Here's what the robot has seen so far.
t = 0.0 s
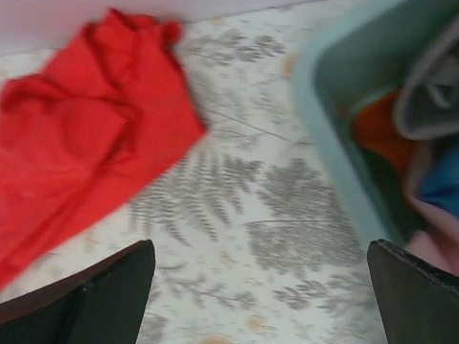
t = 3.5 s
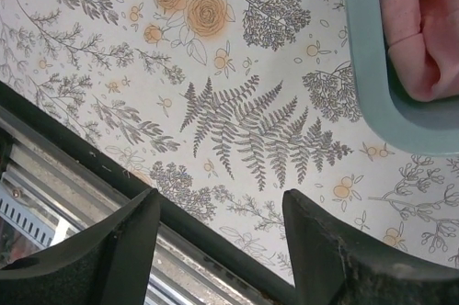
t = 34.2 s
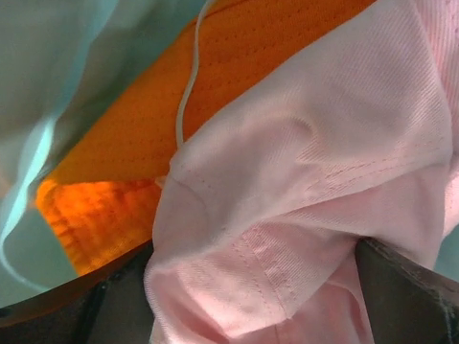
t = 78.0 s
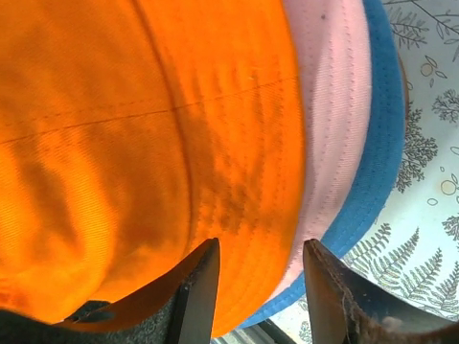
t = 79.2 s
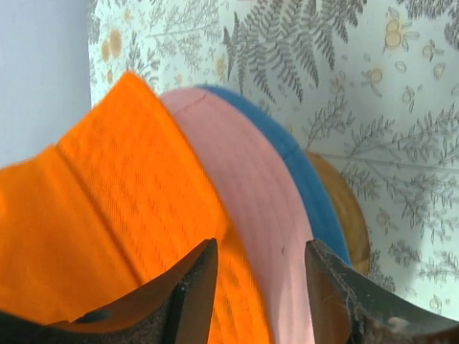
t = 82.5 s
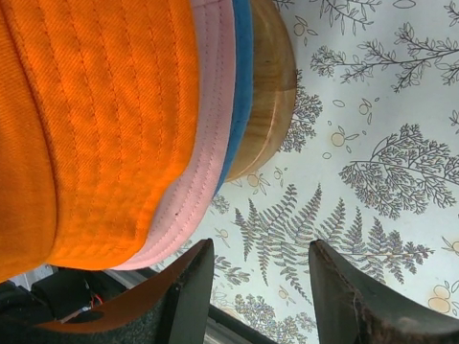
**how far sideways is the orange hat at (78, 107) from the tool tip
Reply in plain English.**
About 61 mm left, I think.

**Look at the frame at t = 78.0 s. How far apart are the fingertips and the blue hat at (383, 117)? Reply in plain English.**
About 75 mm straight-line.

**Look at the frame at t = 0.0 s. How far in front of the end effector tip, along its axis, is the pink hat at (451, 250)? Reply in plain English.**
30 mm forward.

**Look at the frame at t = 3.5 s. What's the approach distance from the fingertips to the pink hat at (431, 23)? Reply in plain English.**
Something like 80 mm.

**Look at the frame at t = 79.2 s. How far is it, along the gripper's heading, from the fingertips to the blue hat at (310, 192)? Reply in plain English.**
47 mm or so.

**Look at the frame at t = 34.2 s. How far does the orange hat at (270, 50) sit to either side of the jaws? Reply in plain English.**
3 mm right, more or less.

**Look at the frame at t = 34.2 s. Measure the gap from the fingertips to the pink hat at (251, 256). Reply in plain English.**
I'd put it at 28 mm.

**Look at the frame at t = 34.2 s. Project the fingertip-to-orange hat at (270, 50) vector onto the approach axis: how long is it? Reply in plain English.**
About 39 mm along the axis.

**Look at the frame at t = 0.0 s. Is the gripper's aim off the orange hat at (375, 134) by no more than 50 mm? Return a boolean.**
False

